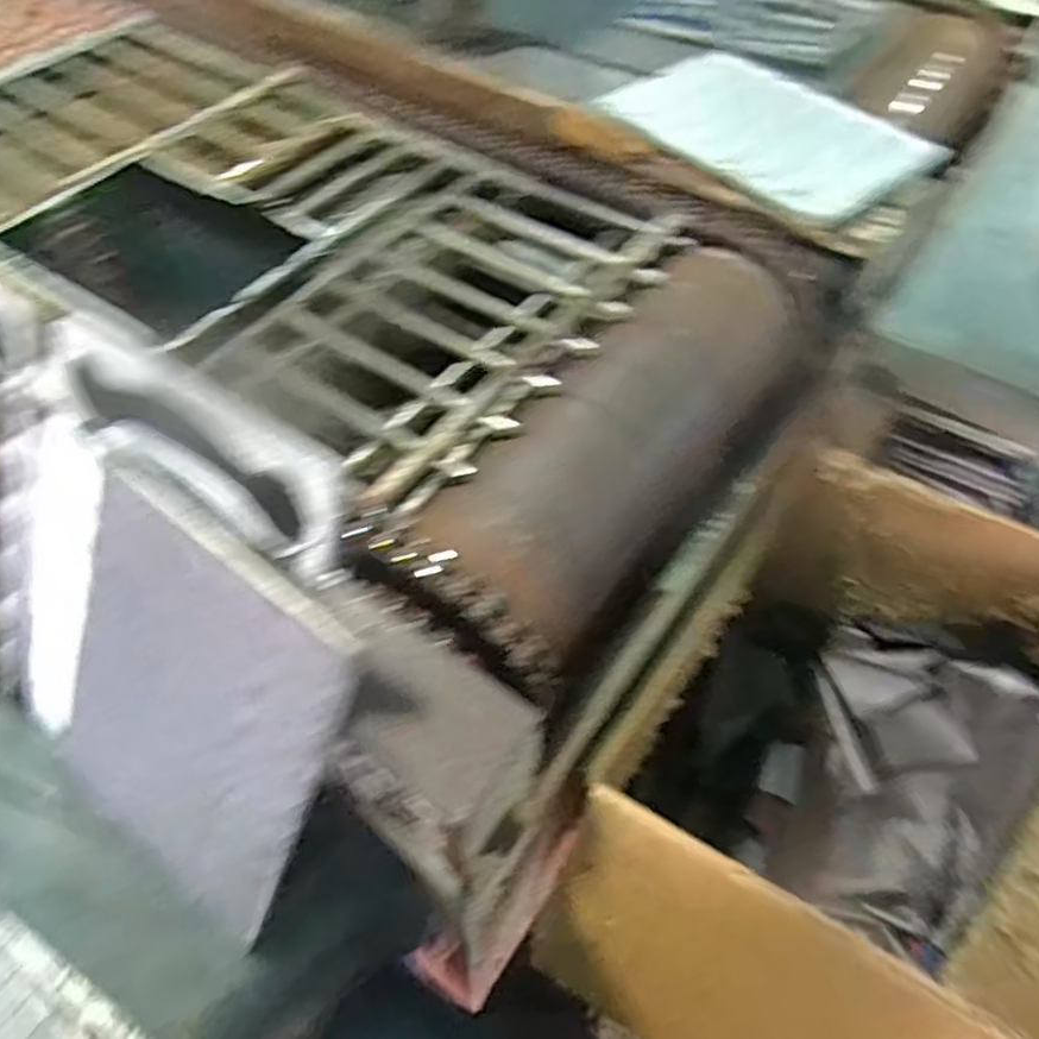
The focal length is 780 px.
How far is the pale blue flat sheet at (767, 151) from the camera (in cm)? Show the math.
Endpoints: (589, 103), (949, 153)
Actual span ≈ 30.0 cm
Span in the image = √((949 − 589)² + (153 − 103)²) = 363 px
Depth = focal length × actual span / span in the image = 780 × 30.0 / 363 = 64.5 cm
